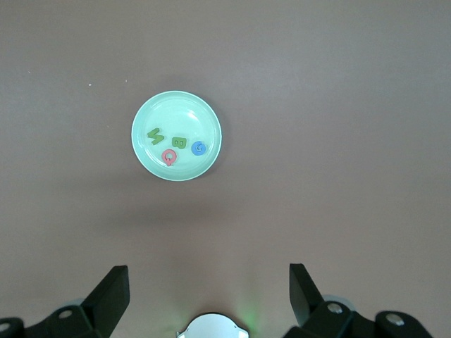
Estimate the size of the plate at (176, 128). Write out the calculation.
Actual size ≈ 19.7 cm
Edge pixels: (176, 91), (176, 180)
Size in pixels = 180 − 91 = 89 px
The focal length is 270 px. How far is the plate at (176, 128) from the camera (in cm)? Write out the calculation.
Distance from the camera = focal length × actual size / size in pixels = 270 × 19.7 / 89 = 59.8 cm
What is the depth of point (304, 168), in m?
0.639
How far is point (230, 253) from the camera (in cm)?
67.7
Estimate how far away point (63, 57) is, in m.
0.591
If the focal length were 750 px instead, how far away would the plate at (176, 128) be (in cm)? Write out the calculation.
Distance from the camera = focal length × actual size / size in pixels = 750 × 19.7 / 89 = 166.0 cm
